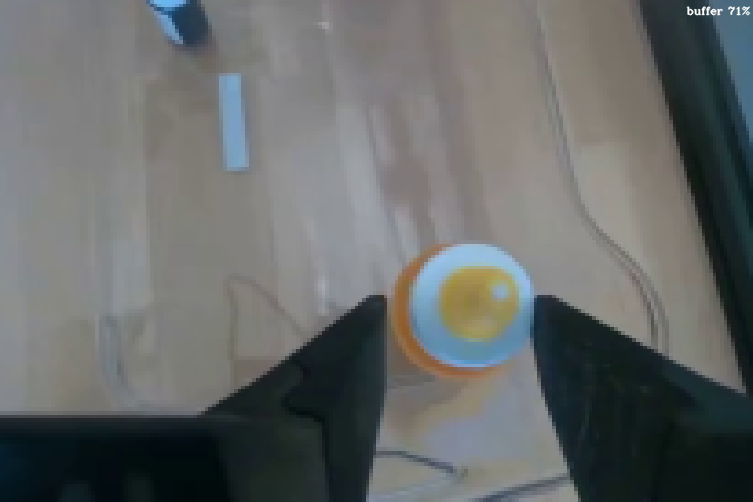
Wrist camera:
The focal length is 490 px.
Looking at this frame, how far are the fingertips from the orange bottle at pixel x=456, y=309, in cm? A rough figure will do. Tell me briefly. Around 1 centimetre to the orange bottle at pixel x=456, y=309.
